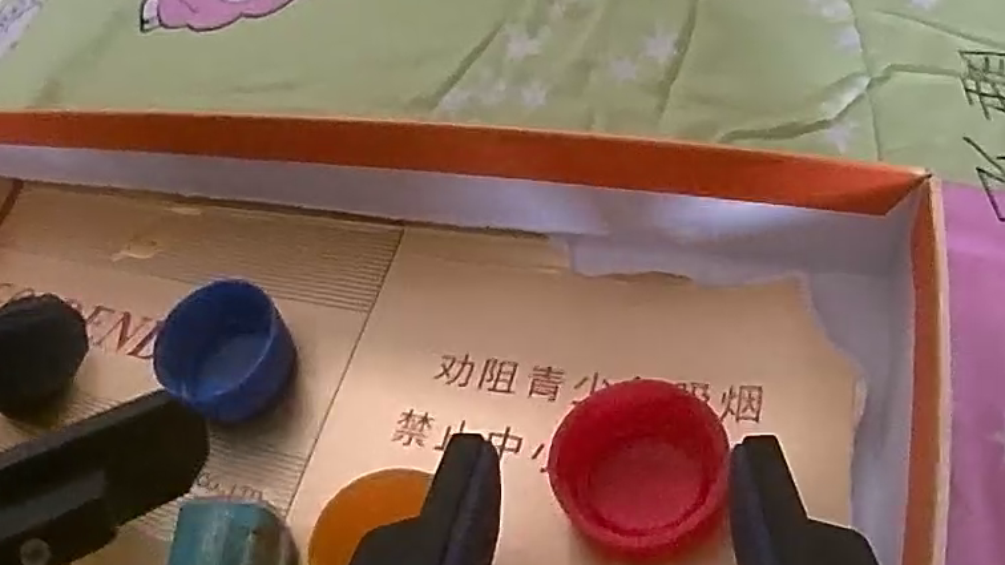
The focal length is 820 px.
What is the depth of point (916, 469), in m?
0.117
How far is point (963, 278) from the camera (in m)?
0.167
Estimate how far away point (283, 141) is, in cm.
17.1
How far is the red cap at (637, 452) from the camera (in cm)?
13.8
